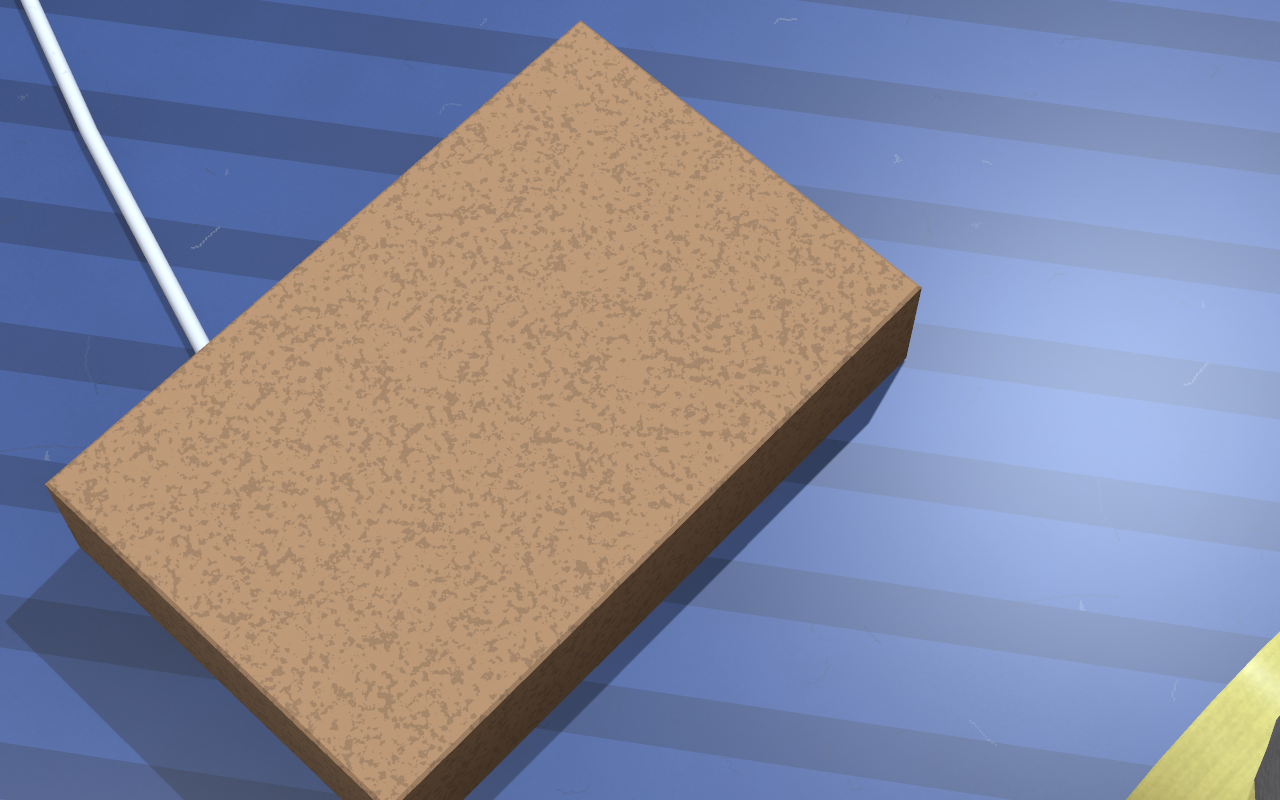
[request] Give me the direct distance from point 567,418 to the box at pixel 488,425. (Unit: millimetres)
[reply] 17 millimetres.
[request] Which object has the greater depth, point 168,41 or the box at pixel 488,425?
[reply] Point 168,41.
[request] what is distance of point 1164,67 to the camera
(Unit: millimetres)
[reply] 574 millimetres.
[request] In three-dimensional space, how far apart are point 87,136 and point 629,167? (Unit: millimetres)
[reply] 136 millimetres.
